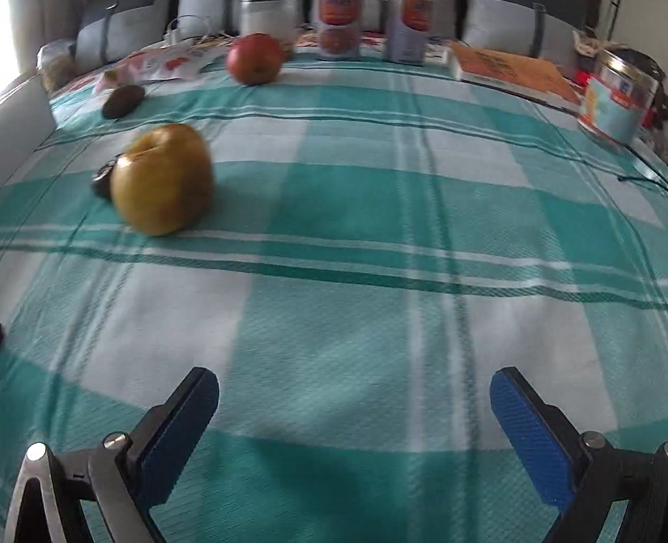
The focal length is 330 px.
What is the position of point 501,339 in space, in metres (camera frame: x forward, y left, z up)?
(0.133, -0.076, -0.031)

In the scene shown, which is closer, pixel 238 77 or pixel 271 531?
pixel 271 531

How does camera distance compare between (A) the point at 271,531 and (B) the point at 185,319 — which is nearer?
(A) the point at 271,531

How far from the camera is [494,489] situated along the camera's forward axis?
91 millimetres

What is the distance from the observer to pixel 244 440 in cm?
10.7

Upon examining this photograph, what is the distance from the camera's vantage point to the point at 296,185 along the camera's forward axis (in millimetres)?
203

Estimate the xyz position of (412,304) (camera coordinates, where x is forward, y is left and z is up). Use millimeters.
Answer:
(146, -36, -15)

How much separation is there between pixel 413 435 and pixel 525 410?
4.6cm

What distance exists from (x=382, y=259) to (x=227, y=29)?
128.7cm

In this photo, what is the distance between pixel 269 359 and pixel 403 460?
0.066 meters

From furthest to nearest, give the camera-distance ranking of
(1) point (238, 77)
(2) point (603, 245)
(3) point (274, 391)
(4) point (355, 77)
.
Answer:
(4) point (355, 77) → (1) point (238, 77) → (2) point (603, 245) → (3) point (274, 391)

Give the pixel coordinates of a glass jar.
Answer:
(617,97)

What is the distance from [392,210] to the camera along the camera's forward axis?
0.187 metres

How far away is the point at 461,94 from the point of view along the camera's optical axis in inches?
13.14

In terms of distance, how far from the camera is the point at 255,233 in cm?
17.6

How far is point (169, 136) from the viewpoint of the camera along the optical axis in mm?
155

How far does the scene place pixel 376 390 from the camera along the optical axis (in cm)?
12.0

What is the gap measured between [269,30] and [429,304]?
45.1 centimetres
